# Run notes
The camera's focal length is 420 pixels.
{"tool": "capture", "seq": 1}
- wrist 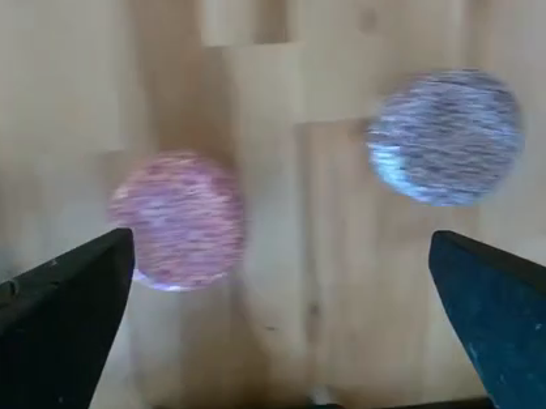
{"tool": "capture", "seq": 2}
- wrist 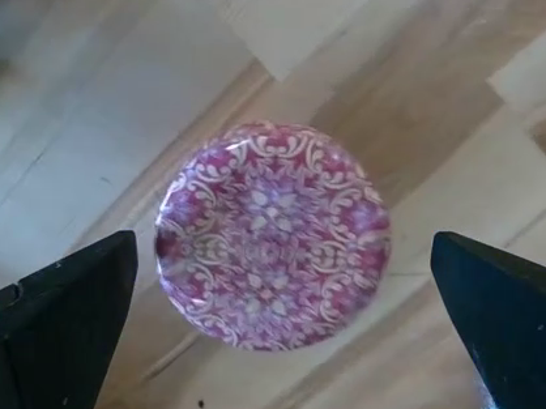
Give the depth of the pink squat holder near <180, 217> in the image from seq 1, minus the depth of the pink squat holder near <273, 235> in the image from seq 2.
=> 3.0 in
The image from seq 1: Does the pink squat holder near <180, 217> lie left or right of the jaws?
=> left
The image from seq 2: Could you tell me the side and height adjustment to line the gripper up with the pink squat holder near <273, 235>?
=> left 0.1 in, up 0.2 in
